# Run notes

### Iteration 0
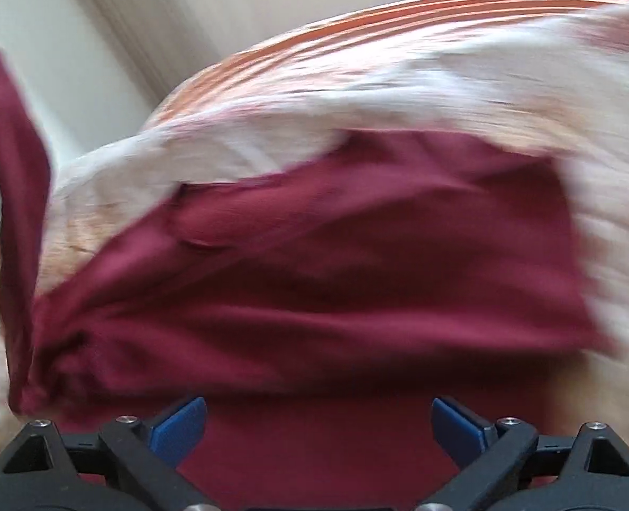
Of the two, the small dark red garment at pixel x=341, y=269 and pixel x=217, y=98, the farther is pixel x=217, y=98.

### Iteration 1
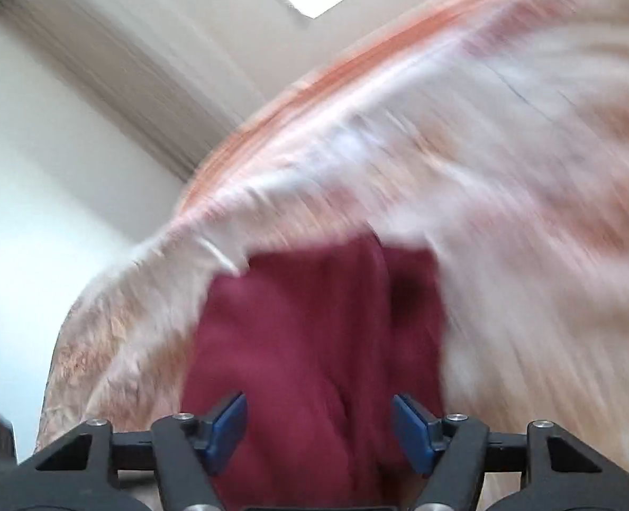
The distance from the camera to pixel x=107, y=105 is 219.8 cm.
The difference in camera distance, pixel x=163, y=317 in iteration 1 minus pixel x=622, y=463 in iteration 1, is 39.3 cm.
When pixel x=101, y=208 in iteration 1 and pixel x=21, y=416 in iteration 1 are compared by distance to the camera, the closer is pixel x=21, y=416 in iteration 1.
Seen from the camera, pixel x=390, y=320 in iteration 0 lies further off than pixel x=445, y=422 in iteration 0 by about 9.8 cm.
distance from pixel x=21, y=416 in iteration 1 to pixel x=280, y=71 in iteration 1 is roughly 222.8 cm
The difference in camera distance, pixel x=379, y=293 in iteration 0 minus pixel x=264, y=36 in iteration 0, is -182.5 cm.
